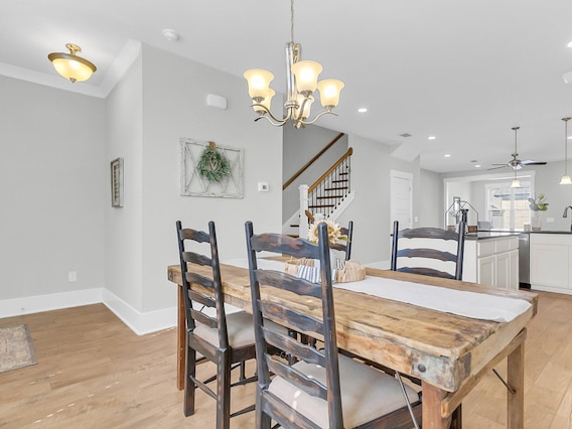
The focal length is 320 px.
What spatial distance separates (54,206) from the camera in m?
3.93

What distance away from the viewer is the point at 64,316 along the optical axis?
11.8ft

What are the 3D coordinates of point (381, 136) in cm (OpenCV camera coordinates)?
(185, -151, 616)

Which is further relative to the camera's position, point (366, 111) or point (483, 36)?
point (366, 111)

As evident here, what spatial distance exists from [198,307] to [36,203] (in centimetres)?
230

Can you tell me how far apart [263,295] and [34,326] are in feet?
10.3

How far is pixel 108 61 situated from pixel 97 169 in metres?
1.37

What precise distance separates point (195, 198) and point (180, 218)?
25 cm

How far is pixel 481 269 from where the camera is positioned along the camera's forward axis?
362 cm

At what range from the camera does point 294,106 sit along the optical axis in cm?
209

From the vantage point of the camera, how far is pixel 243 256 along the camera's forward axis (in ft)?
12.4

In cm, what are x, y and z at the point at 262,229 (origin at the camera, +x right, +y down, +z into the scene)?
(-28, 18, 389)

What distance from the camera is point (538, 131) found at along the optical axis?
5.66 meters

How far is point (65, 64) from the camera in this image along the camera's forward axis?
9.44 feet

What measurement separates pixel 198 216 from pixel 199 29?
175cm

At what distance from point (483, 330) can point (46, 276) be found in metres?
4.48

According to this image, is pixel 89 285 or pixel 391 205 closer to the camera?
pixel 89 285

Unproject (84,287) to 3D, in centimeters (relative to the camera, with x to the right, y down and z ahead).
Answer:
(-249, 90, 408)

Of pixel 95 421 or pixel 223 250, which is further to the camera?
pixel 223 250

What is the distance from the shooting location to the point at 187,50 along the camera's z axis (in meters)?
3.20

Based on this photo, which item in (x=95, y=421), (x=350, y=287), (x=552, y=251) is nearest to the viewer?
(x=350, y=287)

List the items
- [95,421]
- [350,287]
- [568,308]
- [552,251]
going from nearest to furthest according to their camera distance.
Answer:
[350,287]
[95,421]
[568,308]
[552,251]

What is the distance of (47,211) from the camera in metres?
3.88
